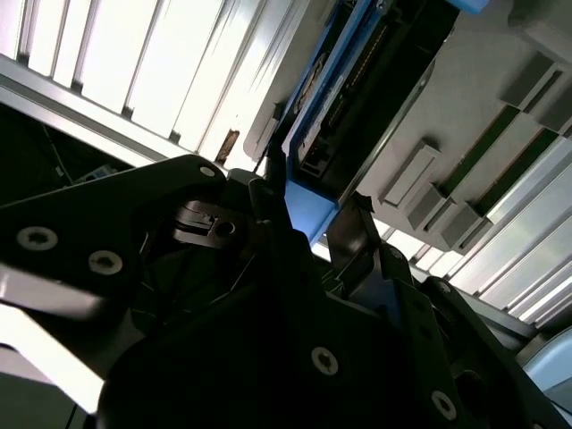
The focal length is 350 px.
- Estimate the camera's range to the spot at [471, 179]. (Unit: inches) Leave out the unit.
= 10.9
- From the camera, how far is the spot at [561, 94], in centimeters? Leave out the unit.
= 24.3
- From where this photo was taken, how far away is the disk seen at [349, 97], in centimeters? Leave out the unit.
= 11.5
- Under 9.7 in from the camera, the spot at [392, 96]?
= Yep
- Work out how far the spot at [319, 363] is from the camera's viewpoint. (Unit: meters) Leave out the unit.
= 0.062
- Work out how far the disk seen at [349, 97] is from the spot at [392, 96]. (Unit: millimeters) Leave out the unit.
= 14
